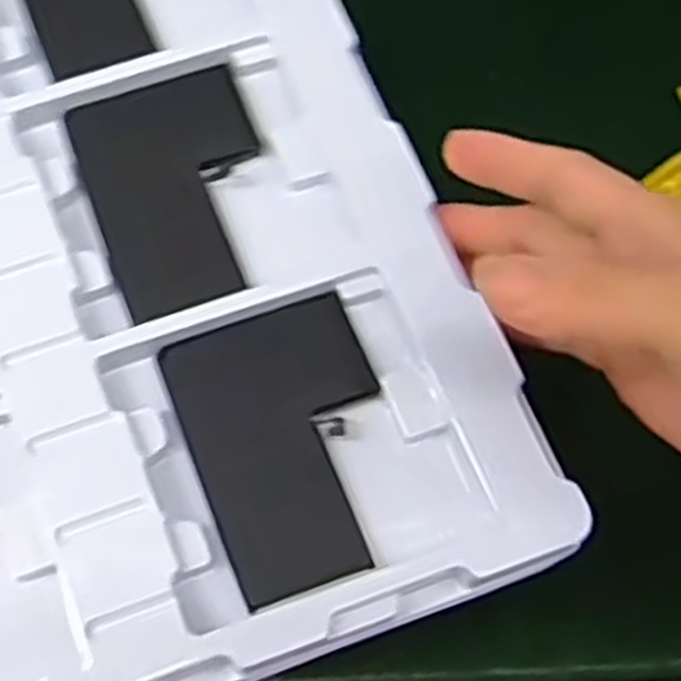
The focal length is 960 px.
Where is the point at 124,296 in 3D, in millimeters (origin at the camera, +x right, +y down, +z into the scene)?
(-73, -15, 321)

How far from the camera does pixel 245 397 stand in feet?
1.02

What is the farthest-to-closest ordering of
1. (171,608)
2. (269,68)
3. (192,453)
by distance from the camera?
(269,68) > (192,453) > (171,608)

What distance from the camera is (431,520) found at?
0.30 metres

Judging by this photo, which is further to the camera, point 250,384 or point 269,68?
point 269,68

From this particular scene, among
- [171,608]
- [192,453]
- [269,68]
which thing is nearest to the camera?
[171,608]

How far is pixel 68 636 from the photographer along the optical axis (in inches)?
10.58

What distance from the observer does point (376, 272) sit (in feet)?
1.07

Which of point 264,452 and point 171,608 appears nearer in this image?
point 171,608

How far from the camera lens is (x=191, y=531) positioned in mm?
288

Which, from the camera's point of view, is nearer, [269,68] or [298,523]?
[298,523]

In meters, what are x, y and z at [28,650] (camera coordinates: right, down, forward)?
(-0.091, 0.091, 0.268)

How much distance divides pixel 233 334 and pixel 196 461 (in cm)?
4.7

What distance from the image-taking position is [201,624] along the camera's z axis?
0.28 meters

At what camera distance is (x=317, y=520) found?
0.970 ft

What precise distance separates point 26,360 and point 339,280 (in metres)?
0.11

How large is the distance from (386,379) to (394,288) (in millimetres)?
31

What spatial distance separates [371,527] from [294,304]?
0.08 metres

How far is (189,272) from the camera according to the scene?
326 mm

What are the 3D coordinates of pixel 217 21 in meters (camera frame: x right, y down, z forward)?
(-0.047, -0.119, 0.367)

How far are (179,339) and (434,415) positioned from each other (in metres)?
0.09

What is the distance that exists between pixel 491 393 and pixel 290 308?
72mm

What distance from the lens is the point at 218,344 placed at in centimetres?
31.9
